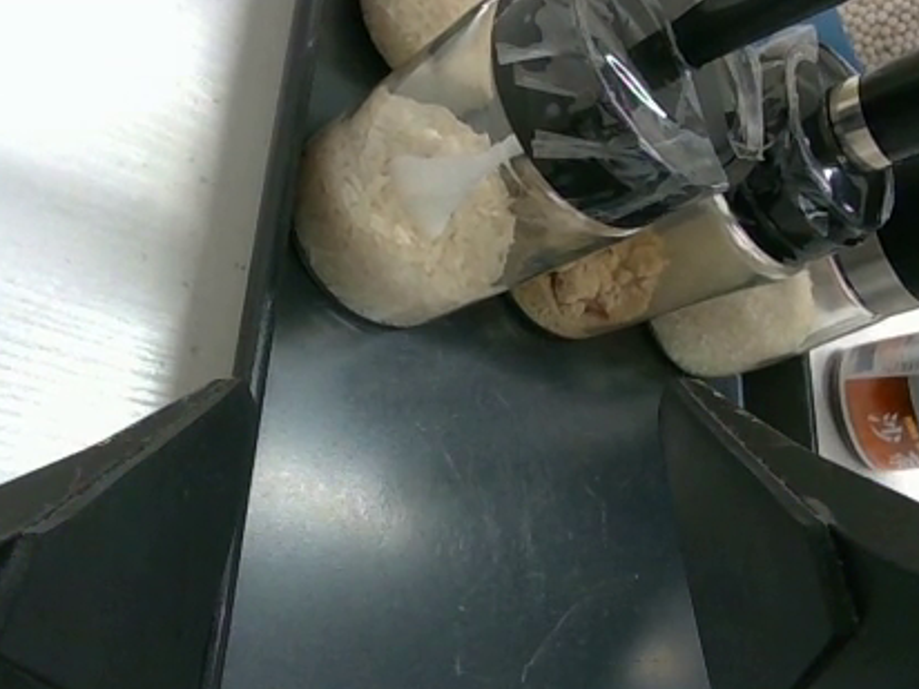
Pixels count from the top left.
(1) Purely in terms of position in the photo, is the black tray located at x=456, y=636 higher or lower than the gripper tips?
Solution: lower
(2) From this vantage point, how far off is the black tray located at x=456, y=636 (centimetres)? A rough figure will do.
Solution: 23
